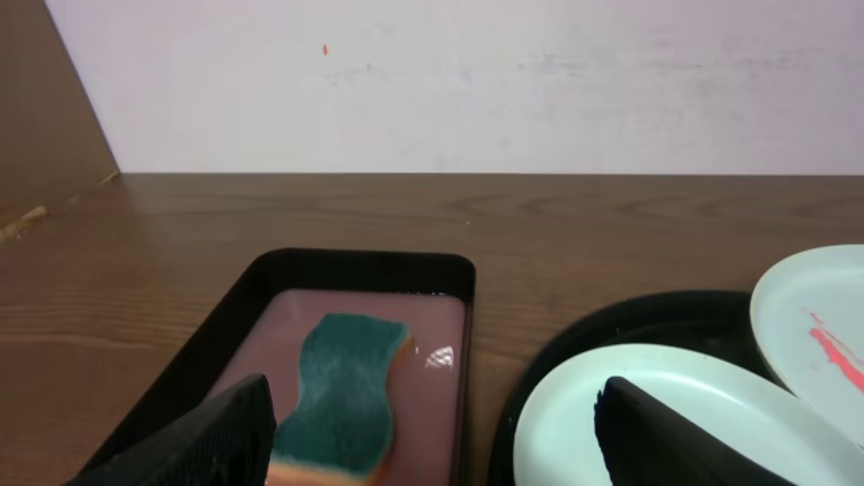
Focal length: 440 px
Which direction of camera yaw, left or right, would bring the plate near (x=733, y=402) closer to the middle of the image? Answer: right
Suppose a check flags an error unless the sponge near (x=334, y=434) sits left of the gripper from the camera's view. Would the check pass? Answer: yes
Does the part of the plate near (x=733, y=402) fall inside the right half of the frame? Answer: yes
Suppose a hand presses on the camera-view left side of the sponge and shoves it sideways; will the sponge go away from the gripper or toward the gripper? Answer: toward the gripper
